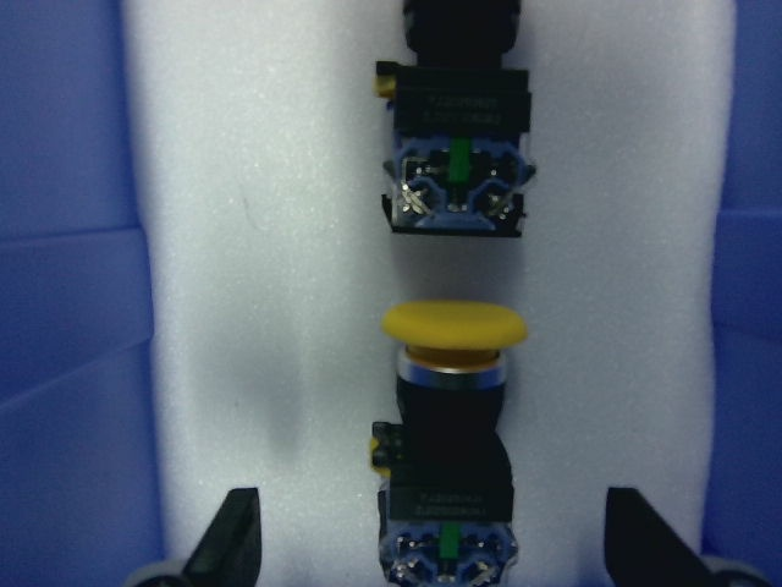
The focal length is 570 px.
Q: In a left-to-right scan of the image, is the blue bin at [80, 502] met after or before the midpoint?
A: before
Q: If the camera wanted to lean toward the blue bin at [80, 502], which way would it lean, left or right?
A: left
